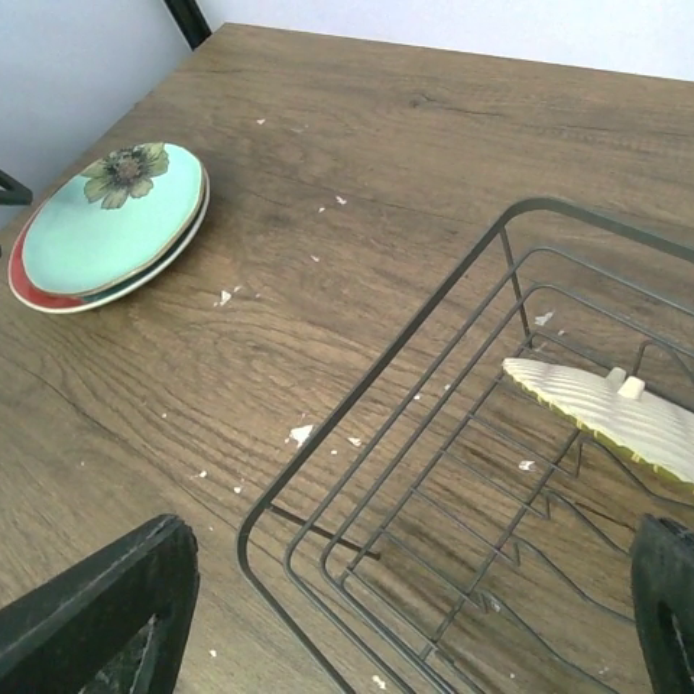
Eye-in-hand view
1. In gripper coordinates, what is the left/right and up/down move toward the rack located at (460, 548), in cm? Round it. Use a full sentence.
The in-plane displacement from the gripper axis to the rack located at (460, 548) amounts to 3 cm right and 18 cm down.
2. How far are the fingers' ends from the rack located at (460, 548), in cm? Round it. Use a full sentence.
Right now, the rack located at (460, 548) is 26 cm from the gripper tips.
